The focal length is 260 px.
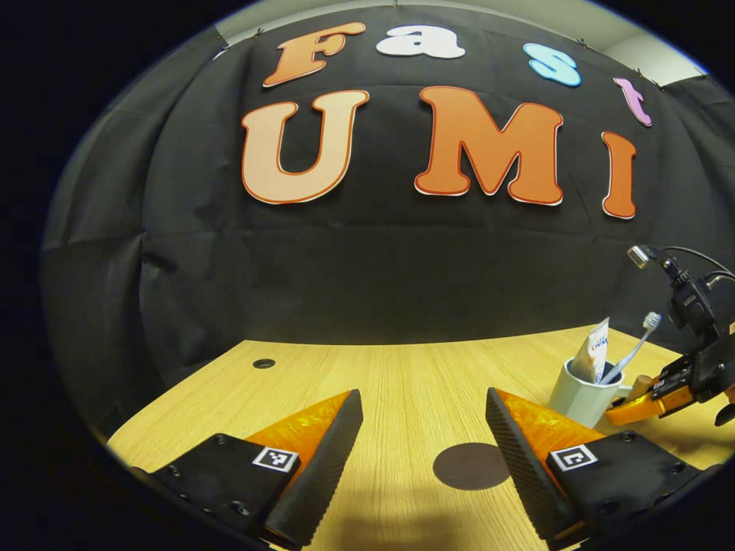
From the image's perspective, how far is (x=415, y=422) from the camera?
1.131ft

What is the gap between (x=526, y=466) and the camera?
54mm

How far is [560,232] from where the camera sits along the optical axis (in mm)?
522

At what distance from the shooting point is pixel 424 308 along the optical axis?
61.3cm

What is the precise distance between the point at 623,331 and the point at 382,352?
0.895 m

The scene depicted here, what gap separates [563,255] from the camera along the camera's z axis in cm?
54.2

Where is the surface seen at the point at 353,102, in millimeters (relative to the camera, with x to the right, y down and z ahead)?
(-59, -452, 473)

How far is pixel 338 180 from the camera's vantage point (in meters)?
0.526

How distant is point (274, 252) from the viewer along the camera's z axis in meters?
0.587

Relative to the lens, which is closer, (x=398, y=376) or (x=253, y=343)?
(x=398, y=376)

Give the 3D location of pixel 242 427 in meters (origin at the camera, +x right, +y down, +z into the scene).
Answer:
(-0.226, 0.274, 0.320)

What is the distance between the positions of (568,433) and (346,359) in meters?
0.566

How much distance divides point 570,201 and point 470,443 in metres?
0.672

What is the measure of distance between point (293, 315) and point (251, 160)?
1.481 ft

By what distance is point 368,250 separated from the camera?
0.573 m

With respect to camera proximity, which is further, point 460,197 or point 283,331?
point 283,331

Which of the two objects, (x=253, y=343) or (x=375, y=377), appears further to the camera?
(x=253, y=343)

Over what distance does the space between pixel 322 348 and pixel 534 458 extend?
0.644 metres

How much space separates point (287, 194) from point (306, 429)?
0.551 m

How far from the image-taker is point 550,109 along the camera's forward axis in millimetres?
413

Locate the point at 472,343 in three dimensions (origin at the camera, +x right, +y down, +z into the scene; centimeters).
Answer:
(28.2, 21.2, 63.6)
